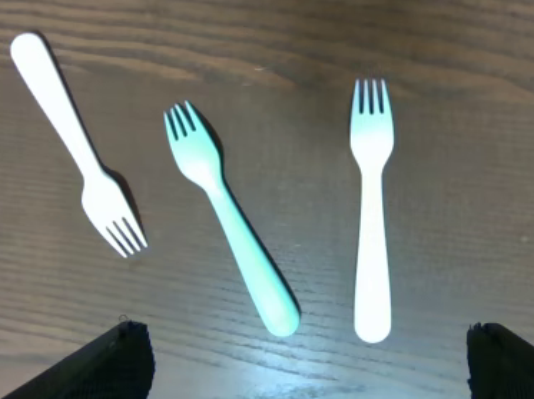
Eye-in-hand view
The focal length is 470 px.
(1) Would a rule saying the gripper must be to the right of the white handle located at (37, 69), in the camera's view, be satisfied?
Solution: Yes.
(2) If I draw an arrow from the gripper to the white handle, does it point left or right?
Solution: Left.
